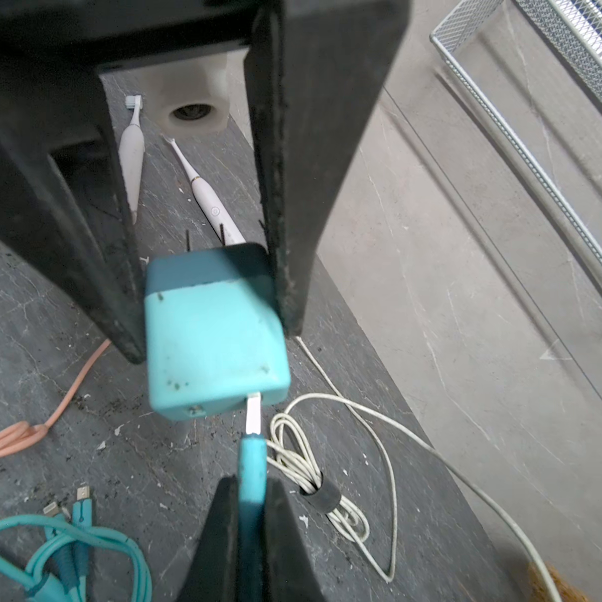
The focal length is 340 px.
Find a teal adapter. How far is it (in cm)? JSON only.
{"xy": [215, 333], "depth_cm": 9.3}
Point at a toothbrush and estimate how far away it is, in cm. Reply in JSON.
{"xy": [208, 203], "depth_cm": 39.9}
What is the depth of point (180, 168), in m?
0.420
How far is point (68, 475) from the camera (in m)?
0.186
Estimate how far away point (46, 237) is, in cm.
6.7
